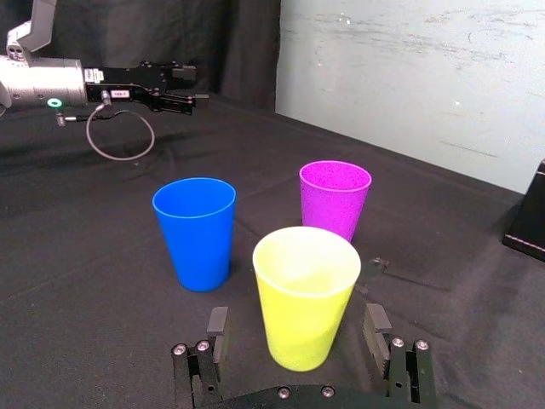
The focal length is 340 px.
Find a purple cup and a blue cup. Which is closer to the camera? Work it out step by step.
Purple cup: pixel (334, 198), depth ~ 27.7 cm
Blue cup: pixel (197, 231), depth ~ 24.0 cm
Comparison: 24.0 < 27.7
Closer: blue cup
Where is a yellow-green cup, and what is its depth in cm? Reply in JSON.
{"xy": [306, 294], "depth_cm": 17.3}
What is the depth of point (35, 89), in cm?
37.8
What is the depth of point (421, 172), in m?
0.50
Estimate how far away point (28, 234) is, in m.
0.35
